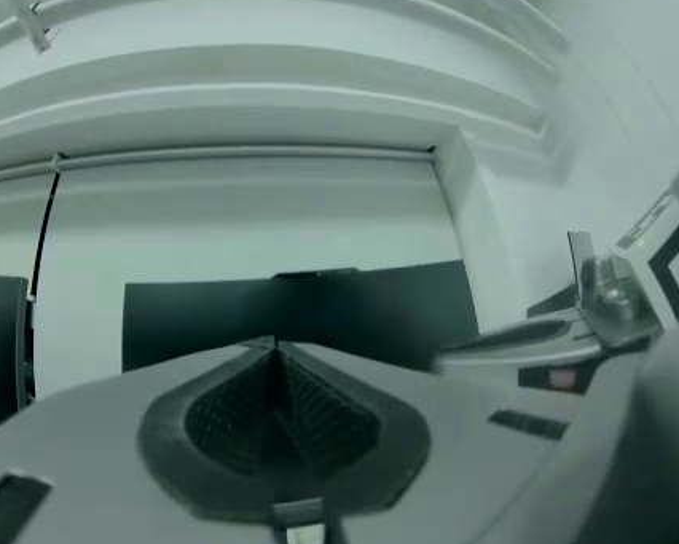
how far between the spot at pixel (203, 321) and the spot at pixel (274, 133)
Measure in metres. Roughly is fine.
0.78 m
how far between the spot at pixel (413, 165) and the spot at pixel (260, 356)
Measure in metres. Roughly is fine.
1.19 m
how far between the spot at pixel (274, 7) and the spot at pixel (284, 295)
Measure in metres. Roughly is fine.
1.16 m
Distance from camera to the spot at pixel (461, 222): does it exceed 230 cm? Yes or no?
no
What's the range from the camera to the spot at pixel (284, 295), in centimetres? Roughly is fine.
31 cm
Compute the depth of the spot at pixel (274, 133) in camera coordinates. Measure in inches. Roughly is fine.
31 in
